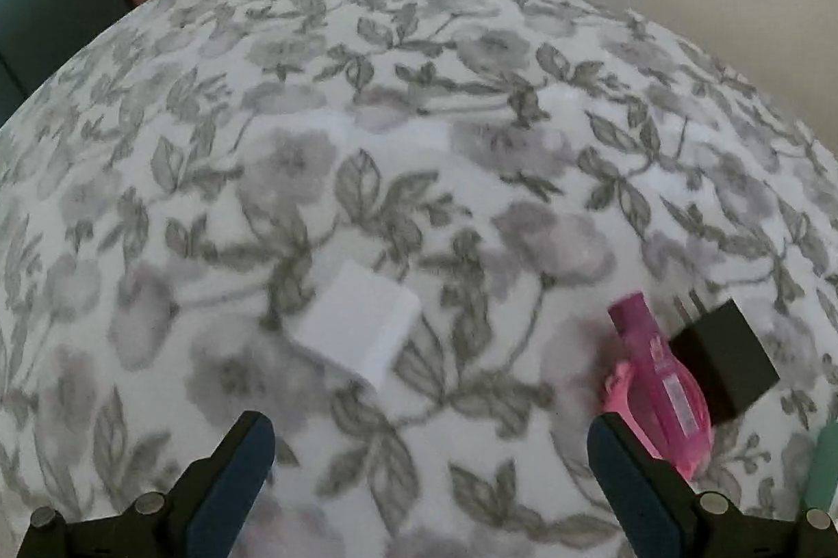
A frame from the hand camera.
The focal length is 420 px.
Query: Which image half, right or left, should the arm drop a lid in so it is on the other side from the pink bottle located at (x=663, y=386)? Return JSON.
Result: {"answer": "left"}
Query: If this image were projected onto a thin screen and watched from behind the screen, would the white charger located at (x=360, y=329) appear to the right or left of the pink bottle located at (x=663, y=386)? Return JSON.
Result: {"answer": "right"}
Query: For an arm entering from the right edge of the camera's view, which of the black charger located at (x=726, y=362) or the white charger located at (x=360, y=329) is first in line? Return JSON.
Result: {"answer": "the black charger"}
